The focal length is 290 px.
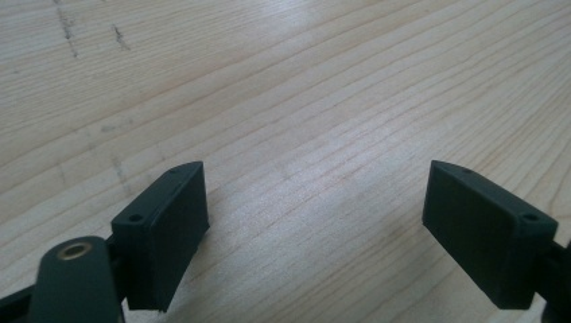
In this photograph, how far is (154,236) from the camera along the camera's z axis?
0.063 meters

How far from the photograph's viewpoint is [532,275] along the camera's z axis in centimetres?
6.5

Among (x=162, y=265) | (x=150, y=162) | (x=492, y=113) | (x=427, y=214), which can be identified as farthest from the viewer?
(x=492, y=113)

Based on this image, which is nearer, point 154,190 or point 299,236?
point 154,190

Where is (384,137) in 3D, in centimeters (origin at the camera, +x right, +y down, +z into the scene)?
(4.5, -1.1, 13.5)

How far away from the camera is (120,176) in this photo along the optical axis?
0.117 meters

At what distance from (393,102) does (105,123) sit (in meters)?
0.132

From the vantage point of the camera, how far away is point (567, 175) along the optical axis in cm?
13.4

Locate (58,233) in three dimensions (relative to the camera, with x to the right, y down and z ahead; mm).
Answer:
(-84, 26, 107)

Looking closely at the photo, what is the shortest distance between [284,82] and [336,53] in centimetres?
3.4

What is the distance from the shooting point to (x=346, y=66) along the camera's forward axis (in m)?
0.149

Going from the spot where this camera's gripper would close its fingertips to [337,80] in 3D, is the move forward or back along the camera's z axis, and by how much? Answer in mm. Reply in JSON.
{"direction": "forward", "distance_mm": 32}

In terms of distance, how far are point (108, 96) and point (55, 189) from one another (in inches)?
1.78

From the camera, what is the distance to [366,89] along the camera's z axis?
14.5 cm

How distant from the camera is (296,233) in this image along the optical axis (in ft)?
0.375

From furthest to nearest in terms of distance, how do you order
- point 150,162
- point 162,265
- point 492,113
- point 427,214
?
point 492,113, point 150,162, point 427,214, point 162,265

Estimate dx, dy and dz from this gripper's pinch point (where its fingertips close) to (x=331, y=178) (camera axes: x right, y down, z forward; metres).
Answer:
(0.010, 0.000, 0.011)

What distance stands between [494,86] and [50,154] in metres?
0.212

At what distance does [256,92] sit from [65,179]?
8.7 centimetres

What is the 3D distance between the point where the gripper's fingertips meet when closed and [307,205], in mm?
12

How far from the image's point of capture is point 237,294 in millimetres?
104

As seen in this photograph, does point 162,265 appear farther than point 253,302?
No

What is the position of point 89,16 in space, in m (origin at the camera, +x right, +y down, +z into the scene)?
(-0.100, -0.074, 0.148)

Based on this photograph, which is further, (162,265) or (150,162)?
(150,162)

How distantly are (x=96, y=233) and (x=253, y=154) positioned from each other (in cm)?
6.6

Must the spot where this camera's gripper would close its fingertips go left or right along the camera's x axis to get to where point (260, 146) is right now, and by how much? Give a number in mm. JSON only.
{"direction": "left", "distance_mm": 21}

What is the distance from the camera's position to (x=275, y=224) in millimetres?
115
